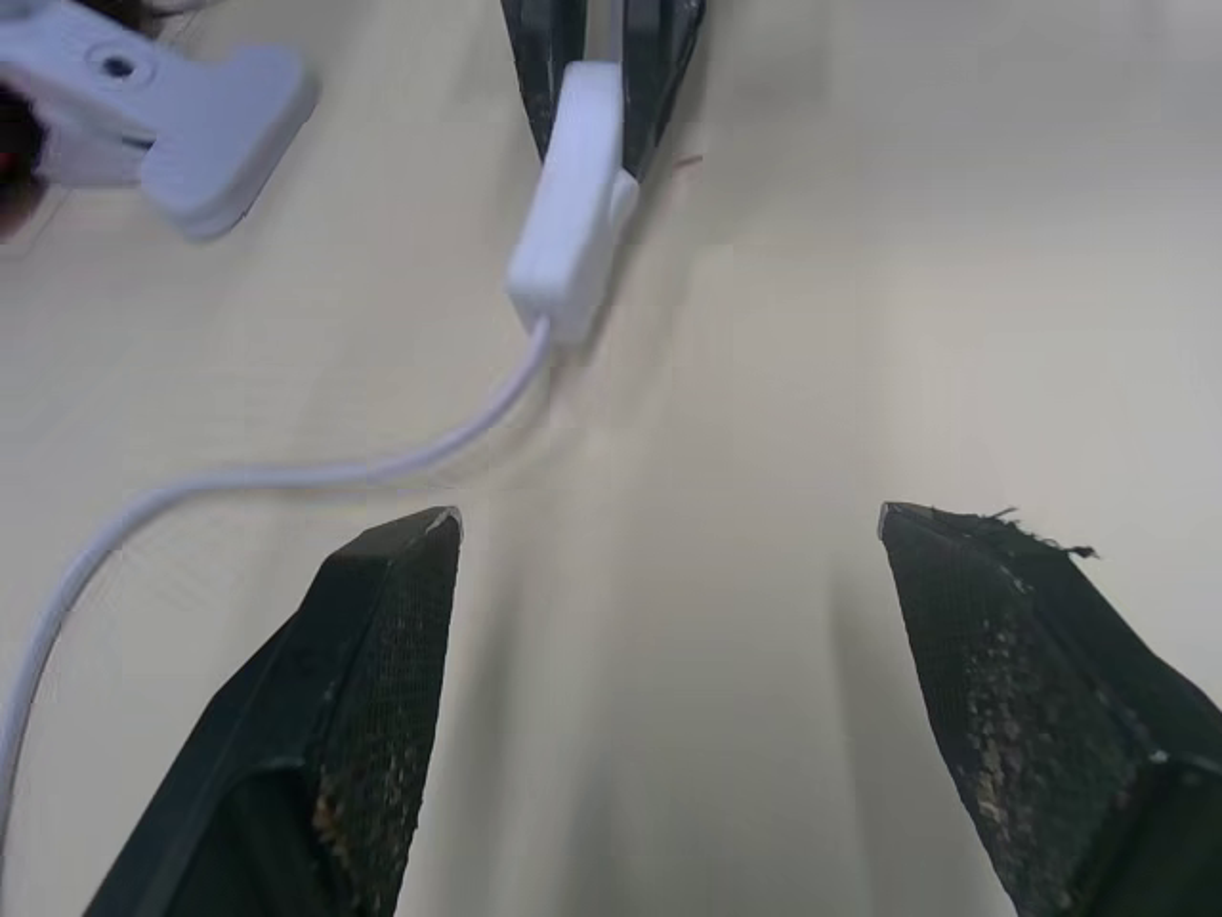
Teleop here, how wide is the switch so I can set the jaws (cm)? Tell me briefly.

Looks like 2.1 cm.

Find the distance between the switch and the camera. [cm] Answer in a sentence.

That's 15.0 cm.

